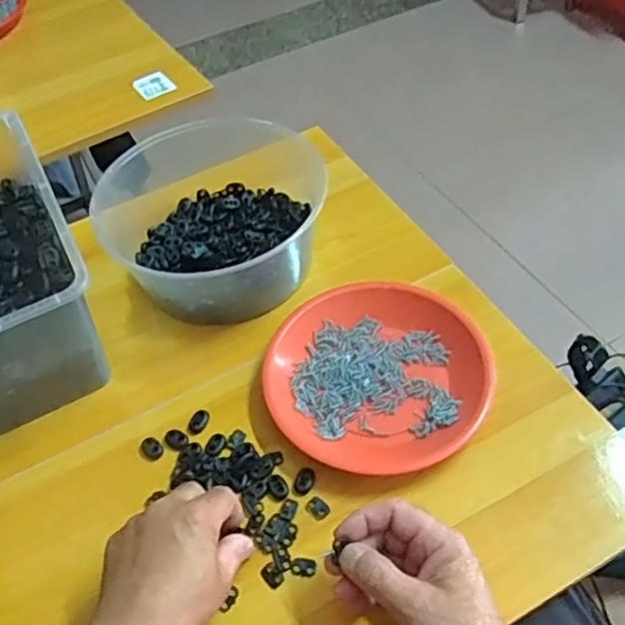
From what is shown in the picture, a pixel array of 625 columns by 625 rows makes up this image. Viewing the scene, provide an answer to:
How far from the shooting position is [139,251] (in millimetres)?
698

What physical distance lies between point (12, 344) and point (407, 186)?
4.386ft

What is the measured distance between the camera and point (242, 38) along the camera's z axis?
2153 mm

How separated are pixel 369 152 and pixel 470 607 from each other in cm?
161.9

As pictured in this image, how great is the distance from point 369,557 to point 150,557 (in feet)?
0.463

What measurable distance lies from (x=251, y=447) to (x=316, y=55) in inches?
59.79

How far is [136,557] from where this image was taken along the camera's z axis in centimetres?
41.0

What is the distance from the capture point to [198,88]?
3.147 ft

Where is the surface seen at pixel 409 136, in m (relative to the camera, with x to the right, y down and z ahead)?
(0.284, -0.514, 1.878)

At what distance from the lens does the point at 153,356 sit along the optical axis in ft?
2.195

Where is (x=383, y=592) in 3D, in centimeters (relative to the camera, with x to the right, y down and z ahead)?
(4.4, 17.4, 39.9)

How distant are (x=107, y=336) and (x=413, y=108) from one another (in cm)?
141.8

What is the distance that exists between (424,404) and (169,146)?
1.014 meters

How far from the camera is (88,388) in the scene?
58.9 cm

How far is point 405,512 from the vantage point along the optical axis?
0.429 m

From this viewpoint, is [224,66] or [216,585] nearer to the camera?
[216,585]

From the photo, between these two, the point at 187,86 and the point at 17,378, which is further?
the point at 187,86

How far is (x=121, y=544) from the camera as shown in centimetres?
42.8

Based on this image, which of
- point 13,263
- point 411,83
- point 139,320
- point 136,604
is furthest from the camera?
point 411,83

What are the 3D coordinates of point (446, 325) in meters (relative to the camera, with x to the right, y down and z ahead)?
(0.124, 0.012, 0.593)

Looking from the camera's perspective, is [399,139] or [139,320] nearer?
[139,320]

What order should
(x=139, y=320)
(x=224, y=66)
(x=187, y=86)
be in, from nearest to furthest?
(x=139, y=320), (x=187, y=86), (x=224, y=66)

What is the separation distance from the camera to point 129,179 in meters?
1.390
